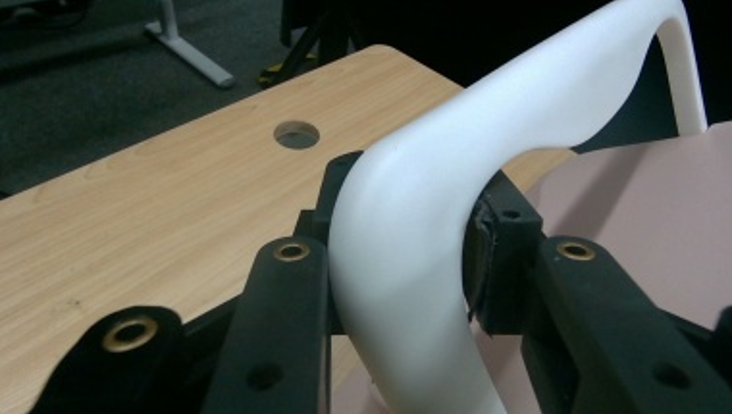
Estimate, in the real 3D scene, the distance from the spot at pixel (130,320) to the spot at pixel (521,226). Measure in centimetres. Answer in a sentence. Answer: The real-world distance between the spot at pixel (130,320) and the spot at pixel (521,226) is approximately 6.9 cm.
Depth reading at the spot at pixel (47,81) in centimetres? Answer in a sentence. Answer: Measured from the camera, the spot at pixel (47,81) is 145.4 cm away.
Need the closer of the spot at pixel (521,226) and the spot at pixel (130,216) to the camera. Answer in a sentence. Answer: Comparing the spot at pixel (521,226) with the spot at pixel (130,216), the nearer to the camera is the spot at pixel (521,226).
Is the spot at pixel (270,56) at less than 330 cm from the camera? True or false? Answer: true
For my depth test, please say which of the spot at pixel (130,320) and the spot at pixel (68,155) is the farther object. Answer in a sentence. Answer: Between the spot at pixel (130,320) and the spot at pixel (68,155), the one lying at greater depth is the spot at pixel (68,155).
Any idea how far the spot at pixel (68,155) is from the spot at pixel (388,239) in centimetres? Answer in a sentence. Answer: The vector from the spot at pixel (68,155) to the spot at pixel (388,239) has a length of 148.3 cm.
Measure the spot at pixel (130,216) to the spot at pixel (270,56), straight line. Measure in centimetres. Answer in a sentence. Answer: Measured point to point, the spot at pixel (130,216) and the spot at pixel (270,56) are 155.1 cm apart.
